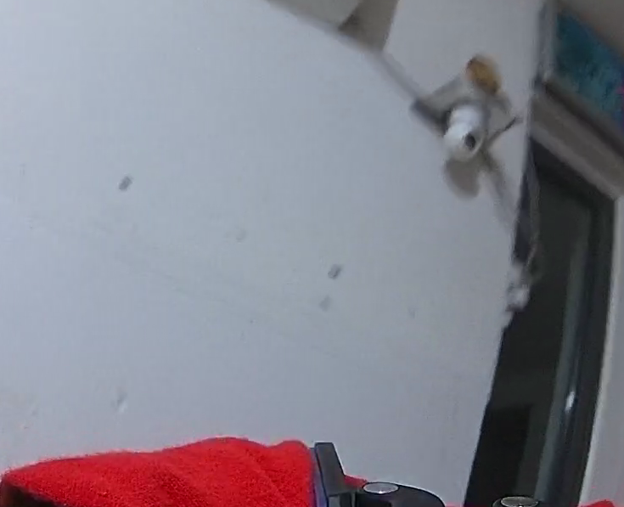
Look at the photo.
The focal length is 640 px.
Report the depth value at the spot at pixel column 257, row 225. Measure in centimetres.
That's 108.6 centimetres.
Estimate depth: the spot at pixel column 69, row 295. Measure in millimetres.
Estimated at 902 millimetres.
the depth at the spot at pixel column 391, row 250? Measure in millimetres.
1220 millimetres, roughly.
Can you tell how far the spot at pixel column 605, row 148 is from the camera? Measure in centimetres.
The depth is 165.8 centimetres.
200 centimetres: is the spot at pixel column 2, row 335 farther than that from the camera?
Nope
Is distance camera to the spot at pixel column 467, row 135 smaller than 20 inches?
Nope
